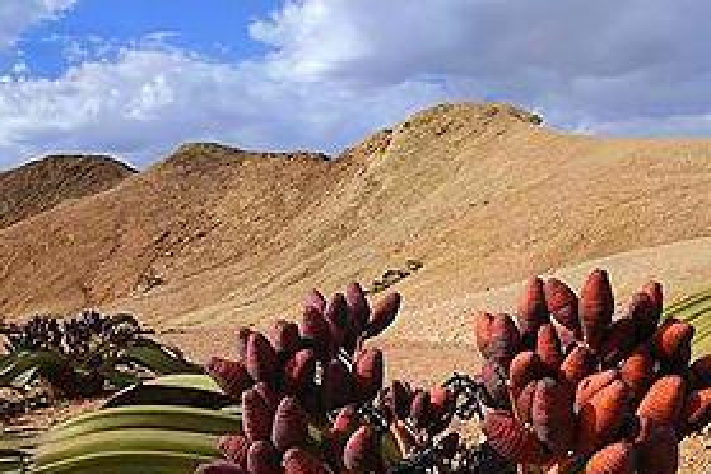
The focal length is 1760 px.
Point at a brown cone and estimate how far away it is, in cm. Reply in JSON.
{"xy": [595, 307], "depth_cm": 136.8}
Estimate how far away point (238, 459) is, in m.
1.31
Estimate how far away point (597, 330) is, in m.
1.38
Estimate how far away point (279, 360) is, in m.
1.40
